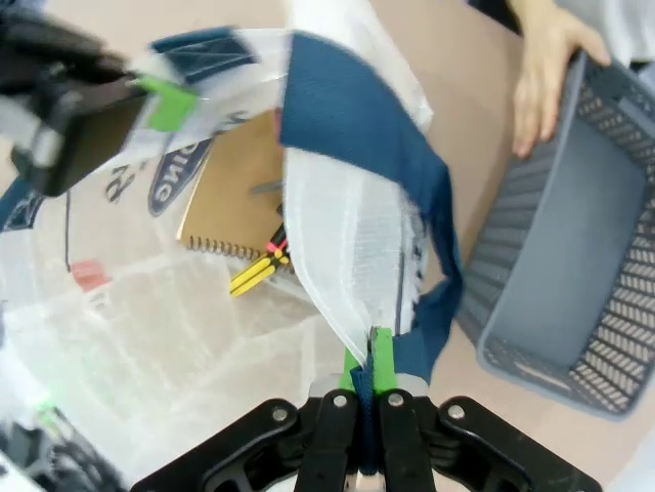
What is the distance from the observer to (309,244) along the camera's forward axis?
124 mm

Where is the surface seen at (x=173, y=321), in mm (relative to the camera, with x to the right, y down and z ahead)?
(-174, 76, 386)

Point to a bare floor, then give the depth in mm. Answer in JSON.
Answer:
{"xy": [473, 377], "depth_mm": 401}

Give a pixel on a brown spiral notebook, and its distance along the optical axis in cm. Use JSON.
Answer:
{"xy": [230, 210], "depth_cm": 36.2}

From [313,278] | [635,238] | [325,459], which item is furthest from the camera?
[635,238]

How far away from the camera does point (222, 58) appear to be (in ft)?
0.496

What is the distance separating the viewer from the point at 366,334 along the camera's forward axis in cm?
13.1

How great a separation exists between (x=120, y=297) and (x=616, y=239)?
24.68 inches

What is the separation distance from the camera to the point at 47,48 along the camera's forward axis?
107mm

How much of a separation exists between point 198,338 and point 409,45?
41.8cm

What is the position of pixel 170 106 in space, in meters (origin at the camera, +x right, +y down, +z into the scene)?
(-0.074, -0.069, 0.153)

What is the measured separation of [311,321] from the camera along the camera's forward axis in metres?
0.390

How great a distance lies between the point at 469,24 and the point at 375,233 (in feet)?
1.283

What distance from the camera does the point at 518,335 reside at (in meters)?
0.388

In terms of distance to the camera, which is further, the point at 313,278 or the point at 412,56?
the point at 412,56

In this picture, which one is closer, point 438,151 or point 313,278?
point 313,278

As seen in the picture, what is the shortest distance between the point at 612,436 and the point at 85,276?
2.666 feet

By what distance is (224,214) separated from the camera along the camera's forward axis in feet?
1.187

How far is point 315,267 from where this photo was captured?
12.5cm
